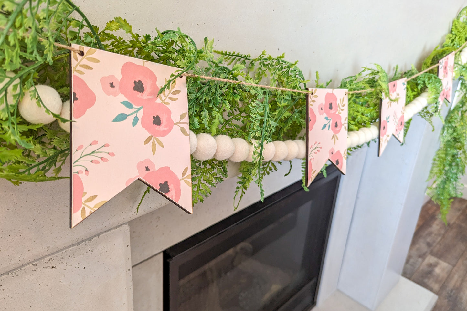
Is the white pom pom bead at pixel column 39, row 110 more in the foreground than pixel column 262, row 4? yes
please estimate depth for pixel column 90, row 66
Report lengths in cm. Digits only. 24.2
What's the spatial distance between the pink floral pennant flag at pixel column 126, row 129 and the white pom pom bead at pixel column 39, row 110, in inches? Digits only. 2.1
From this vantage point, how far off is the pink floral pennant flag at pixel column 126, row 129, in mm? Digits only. 259
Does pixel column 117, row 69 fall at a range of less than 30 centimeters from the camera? yes
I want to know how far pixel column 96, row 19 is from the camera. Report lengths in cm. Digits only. 27.8
